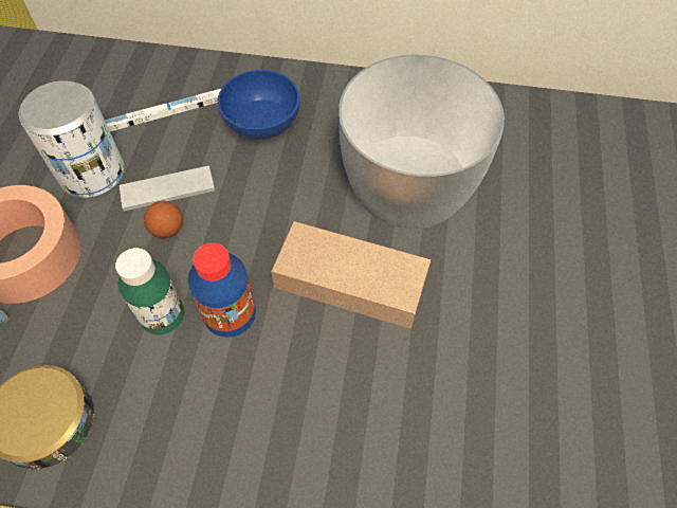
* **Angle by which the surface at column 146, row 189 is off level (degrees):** 0
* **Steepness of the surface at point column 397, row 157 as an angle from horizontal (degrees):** 0
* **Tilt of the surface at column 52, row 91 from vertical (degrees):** 90
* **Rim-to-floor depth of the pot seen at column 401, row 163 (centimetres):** 10.7
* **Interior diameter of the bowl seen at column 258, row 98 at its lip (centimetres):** 9.0
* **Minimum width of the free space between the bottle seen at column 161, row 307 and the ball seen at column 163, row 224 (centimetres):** 5.9
